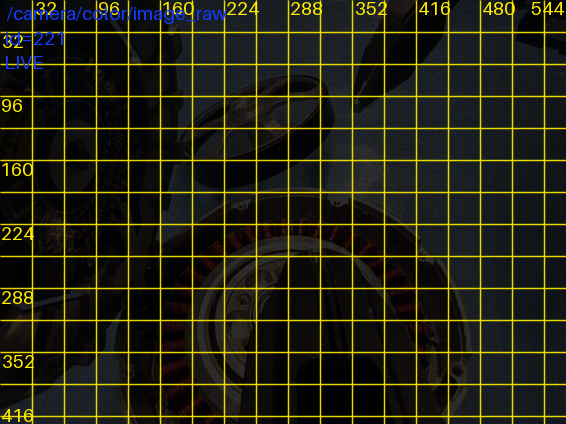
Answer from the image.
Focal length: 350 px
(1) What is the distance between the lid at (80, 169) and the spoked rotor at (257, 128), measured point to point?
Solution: Somewhere around 10.5 cm.
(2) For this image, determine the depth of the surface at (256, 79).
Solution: 26.9 cm from the camera.
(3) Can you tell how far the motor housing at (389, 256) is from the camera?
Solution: Close to 11.5 cm.
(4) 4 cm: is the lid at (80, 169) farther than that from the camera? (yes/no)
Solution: Yes.
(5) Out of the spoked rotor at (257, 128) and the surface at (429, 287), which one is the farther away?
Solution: The spoked rotor at (257, 128) is further.
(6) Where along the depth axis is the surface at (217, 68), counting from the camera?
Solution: Looks like 28.4 cm.
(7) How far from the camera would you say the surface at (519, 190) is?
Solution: Roughly 16.2 cm from the viewpoint.
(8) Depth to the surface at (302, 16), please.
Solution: I'd say 35.1 cm.
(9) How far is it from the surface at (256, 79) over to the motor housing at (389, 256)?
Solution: 20.2 cm
